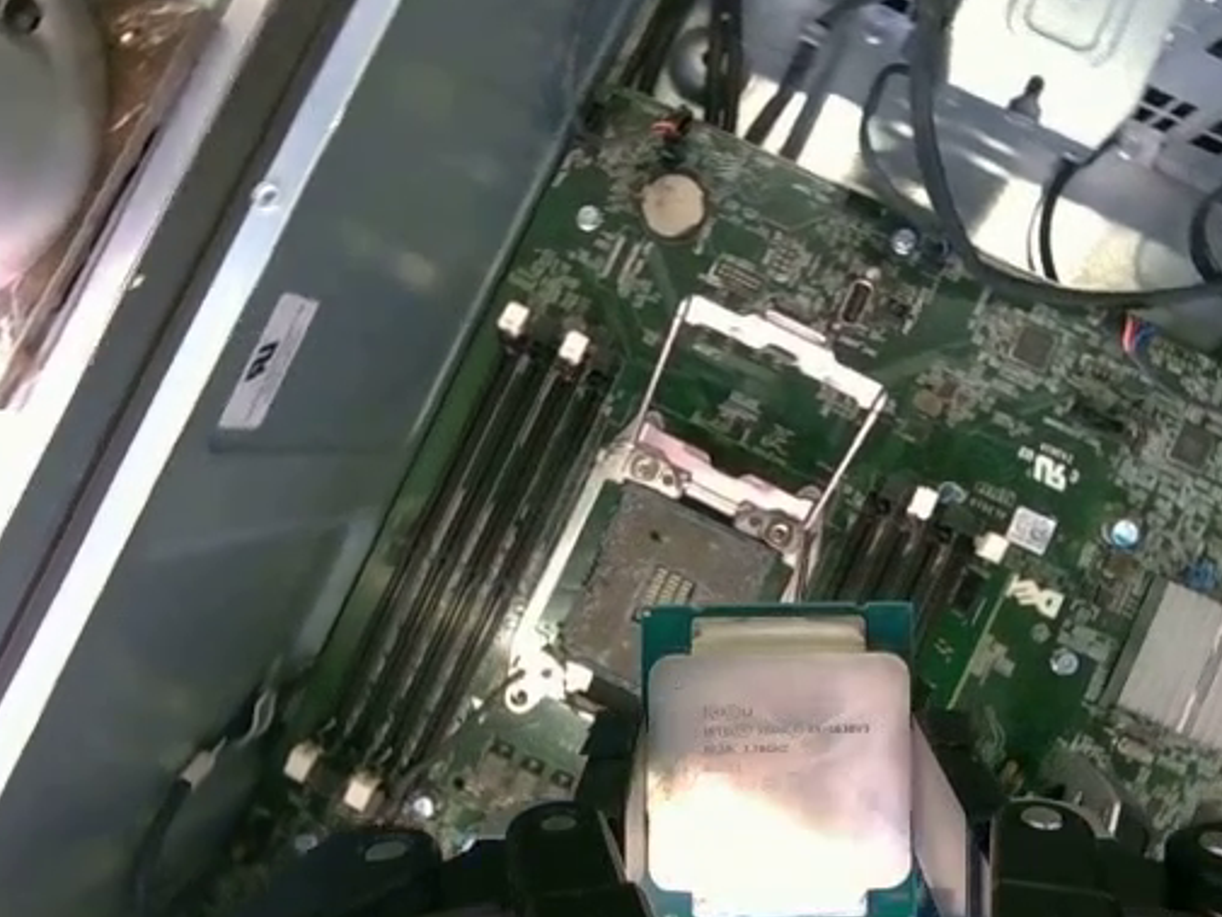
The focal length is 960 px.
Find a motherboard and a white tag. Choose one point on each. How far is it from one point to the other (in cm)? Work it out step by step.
Motherboard: at (736, 388), depth ≈ 30.4 cm
White tag: at (294, 310), depth ≈ 19.7 cm
Difference in the image plane ≈ 9.4 cm
Depth difference = 30.4 − 19.7 = 10.7 cm
Total distance = √(difference in the image plane² + depth difference²) = √(9.4² + 10.7²) = 14.2 cm
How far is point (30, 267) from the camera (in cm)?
32.4
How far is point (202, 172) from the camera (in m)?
0.158
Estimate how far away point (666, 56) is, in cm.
33.0
